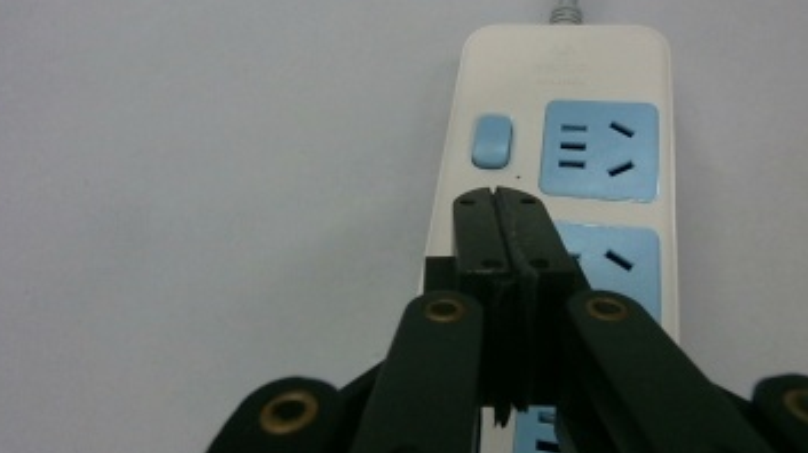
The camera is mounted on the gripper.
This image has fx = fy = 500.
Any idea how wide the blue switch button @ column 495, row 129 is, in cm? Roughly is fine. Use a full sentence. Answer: Edge to edge, the blue switch button @ column 495, row 129 spans 1 cm.
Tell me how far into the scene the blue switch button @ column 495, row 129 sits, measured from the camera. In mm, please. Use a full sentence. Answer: The camera is separated from the blue switch button @ column 495, row 129 by 158 mm.
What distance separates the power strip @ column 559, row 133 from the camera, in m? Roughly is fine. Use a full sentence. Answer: The distance from the camera to the power strip @ column 559, row 133 is 0.16 m.
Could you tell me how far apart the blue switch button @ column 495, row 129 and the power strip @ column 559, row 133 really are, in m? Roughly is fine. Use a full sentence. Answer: From the blue switch button @ column 495, row 129 to the power strip @ column 559, row 133 it is 0.02 m.
